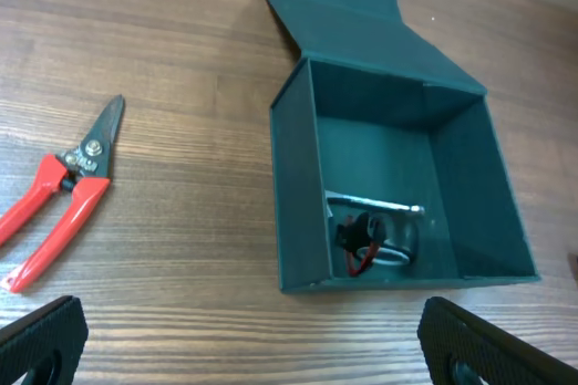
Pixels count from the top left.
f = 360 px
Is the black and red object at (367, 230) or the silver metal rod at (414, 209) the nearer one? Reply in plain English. Between the black and red object at (367, 230) and the silver metal rod at (414, 209), the lens is nearest to the black and red object.
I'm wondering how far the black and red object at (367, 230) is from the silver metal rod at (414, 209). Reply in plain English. The black and red object at (367, 230) lies at a distance from the silver metal rod at (414, 209) of about 10.1 centimeters.
